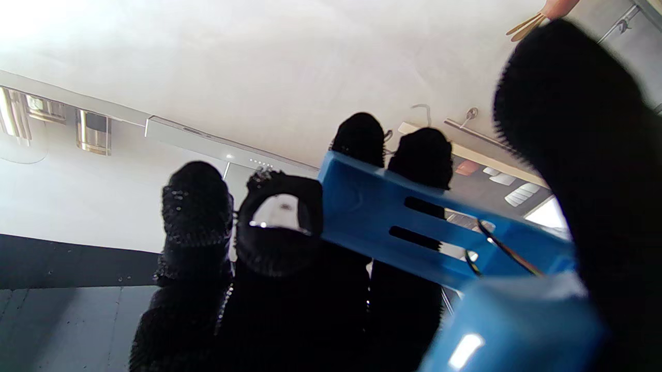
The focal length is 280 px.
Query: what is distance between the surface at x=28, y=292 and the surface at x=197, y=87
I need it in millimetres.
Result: 2076 mm
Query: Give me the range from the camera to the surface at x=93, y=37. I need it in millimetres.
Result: 510 mm
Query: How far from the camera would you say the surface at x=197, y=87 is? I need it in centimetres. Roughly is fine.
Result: 60 cm
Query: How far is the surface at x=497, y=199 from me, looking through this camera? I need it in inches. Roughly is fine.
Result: 38 in
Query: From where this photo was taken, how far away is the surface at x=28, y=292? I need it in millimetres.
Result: 1696 mm
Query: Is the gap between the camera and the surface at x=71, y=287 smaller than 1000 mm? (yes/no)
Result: no
